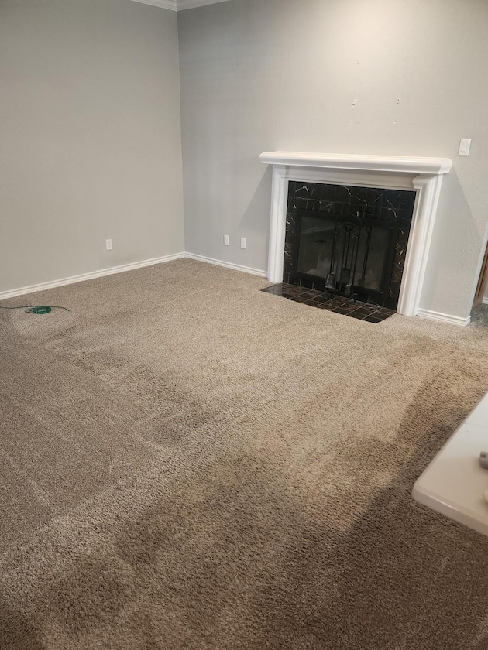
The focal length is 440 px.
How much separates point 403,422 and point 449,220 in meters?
1.77

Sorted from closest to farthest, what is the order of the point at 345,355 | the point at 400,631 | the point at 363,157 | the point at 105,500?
1. the point at 400,631
2. the point at 105,500
3. the point at 345,355
4. the point at 363,157

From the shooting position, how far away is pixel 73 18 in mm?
3627

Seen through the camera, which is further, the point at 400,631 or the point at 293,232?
the point at 293,232

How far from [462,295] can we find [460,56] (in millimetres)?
1616

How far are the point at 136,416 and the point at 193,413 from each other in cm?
28

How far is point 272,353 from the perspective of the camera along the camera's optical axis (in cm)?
289

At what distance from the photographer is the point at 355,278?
388 centimetres

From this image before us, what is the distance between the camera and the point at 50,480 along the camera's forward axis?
1.83 meters

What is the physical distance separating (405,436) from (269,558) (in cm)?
95

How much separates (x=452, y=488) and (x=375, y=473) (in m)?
0.96

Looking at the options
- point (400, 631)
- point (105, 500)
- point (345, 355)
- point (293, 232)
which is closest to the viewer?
point (400, 631)

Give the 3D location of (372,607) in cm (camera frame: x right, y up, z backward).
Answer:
(39, -86, -135)

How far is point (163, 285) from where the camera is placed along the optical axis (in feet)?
13.7

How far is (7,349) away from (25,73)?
221cm

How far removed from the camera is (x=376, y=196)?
3.55m

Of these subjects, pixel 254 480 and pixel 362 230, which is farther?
pixel 362 230

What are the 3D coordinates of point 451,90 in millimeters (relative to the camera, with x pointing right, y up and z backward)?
(1407, 1590, -3002)

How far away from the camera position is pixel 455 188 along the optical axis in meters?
3.16

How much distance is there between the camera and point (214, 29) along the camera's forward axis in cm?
409

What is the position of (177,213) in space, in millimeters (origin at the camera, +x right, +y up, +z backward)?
(-743, 1248, -4975)

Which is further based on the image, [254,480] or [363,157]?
[363,157]

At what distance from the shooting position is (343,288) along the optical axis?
3.95m
